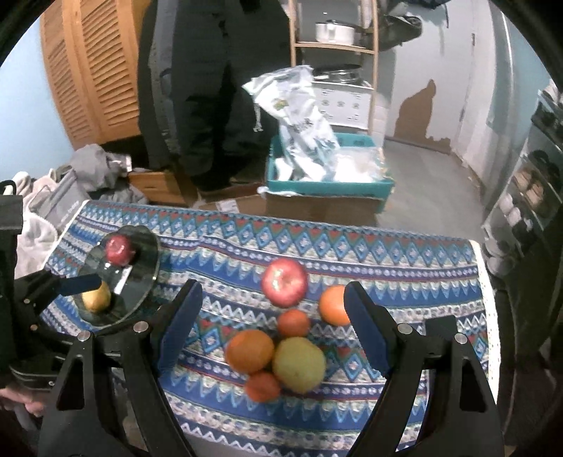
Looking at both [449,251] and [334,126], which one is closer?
[449,251]

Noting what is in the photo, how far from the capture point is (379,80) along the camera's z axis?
773 millimetres

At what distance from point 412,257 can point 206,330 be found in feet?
1.25

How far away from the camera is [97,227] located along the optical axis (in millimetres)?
476

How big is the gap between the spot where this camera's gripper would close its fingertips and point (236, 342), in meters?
0.16

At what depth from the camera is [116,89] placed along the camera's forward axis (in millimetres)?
562

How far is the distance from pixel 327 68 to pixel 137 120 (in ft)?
2.61

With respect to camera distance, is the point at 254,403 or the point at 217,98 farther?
the point at 217,98

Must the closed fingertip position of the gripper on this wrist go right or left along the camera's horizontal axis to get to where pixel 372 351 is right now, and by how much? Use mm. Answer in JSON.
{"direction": "right", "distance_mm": 39}

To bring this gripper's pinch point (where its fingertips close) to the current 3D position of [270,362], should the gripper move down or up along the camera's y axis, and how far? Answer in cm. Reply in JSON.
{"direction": "down", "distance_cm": 13.5}

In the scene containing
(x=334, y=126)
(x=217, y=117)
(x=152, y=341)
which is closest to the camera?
(x=152, y=341)

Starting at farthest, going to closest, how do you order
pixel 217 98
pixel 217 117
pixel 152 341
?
pixel 217 117 > pixel 217 98 > pixel 152 341

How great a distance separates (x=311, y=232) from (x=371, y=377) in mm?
271

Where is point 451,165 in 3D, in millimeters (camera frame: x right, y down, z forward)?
(1371, -472, 1193)

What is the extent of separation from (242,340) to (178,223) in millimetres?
304

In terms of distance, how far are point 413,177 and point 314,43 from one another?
98.5 centimetres

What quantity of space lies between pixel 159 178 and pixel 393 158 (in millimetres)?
1405

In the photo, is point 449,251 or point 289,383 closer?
point 289,383

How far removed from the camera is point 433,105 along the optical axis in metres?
1.08

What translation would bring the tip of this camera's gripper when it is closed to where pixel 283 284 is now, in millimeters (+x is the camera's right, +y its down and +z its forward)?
(14, 43, 164)

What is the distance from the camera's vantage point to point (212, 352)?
0.27 meters

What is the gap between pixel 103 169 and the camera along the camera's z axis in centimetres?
71.4

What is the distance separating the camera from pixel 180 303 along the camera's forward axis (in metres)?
0.09

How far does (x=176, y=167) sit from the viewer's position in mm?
861

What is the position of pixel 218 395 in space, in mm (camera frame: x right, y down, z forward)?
(-74, 233, 227)

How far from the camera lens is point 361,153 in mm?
524

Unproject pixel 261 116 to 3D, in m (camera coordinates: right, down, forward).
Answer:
(-0.031, -0.315, 0.563)
